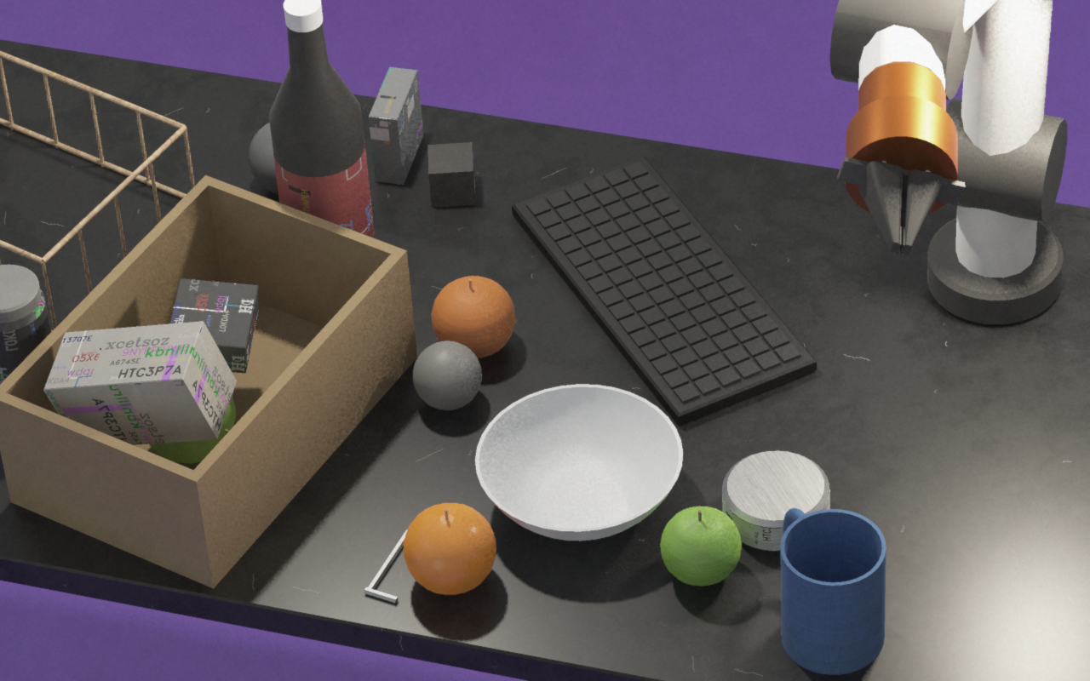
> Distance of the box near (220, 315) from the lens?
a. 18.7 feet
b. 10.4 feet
b
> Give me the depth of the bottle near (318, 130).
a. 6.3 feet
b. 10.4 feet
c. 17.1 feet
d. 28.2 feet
b
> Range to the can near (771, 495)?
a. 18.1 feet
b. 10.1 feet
b
